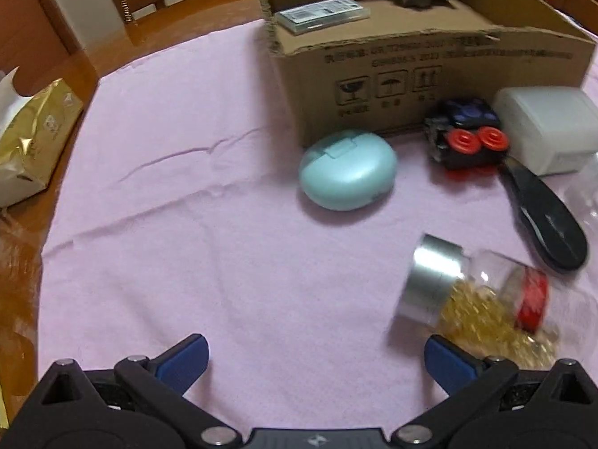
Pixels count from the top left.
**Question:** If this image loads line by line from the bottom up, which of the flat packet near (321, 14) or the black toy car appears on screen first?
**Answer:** The black toy car.

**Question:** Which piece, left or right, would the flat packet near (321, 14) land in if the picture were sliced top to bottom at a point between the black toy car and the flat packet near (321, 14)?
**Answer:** Left.

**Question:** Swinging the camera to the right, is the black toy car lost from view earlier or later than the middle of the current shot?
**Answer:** Later.

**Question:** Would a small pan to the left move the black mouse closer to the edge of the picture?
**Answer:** Yes.

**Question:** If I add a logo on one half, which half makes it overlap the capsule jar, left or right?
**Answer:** Right.

